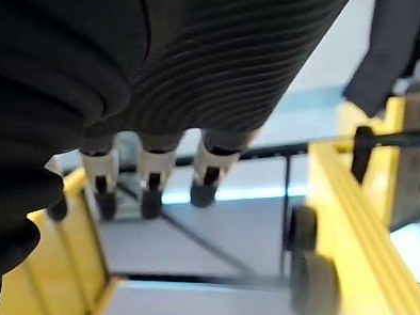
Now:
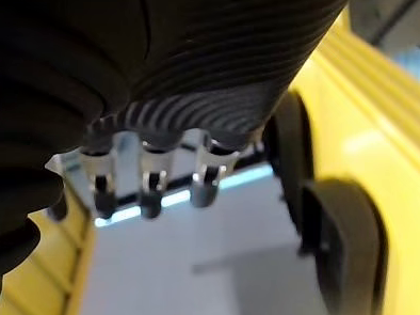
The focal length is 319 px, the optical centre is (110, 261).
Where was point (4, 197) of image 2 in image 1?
on the gripper
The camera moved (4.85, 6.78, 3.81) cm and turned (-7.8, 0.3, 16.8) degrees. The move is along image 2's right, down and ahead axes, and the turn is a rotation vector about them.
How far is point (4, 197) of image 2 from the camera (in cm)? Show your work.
Match in image 1: it moves with the camera, so can't triangulate
Depth ≈ 5.7 cm
